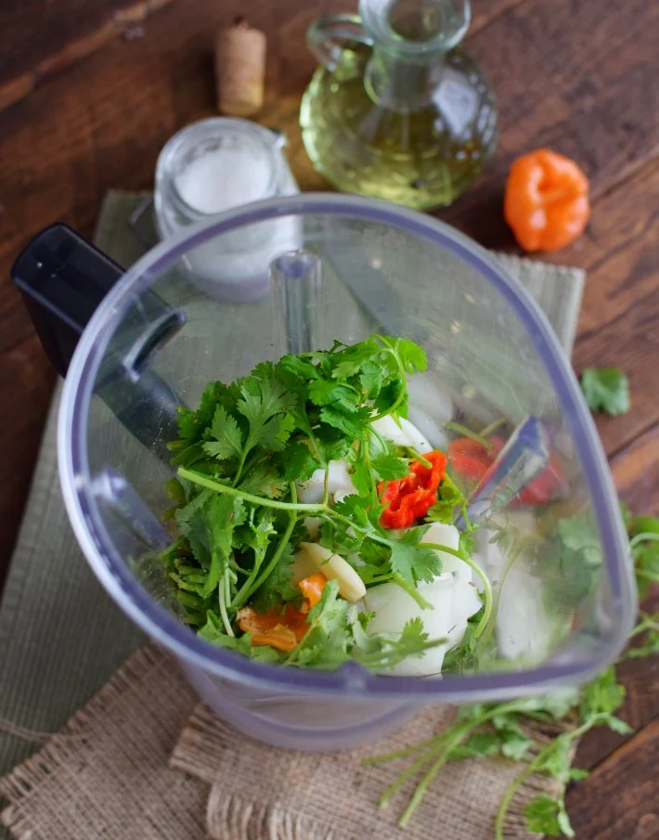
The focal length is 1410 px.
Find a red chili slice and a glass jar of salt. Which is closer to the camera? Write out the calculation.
Red chili slice: pixel (412, 492), depth: about 46.7 cm
Glass jar of salt: pixel (219, 187), depth: about 60.4 cm
Comparison: 46.7 < 60.4
Answer: red chili slice
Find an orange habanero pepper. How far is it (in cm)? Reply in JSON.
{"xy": [546, 200], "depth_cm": 63.4}
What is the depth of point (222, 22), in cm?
67.0
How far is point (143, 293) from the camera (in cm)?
44.3
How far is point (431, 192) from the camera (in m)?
0.651
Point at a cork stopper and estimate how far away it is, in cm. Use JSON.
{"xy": [239, 69], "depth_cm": 64.4}
